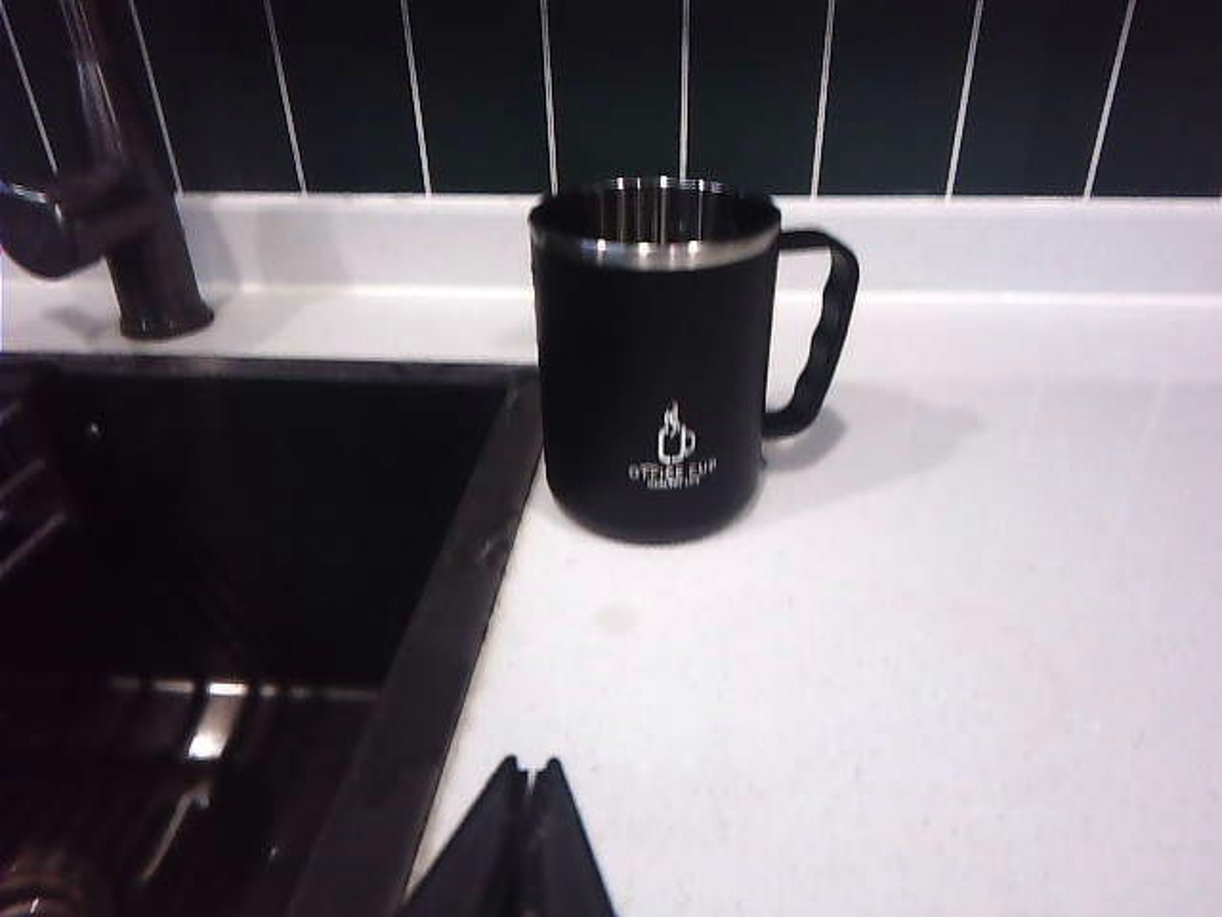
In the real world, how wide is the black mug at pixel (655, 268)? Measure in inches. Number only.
4.5
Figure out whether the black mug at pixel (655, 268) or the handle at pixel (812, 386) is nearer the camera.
black mug
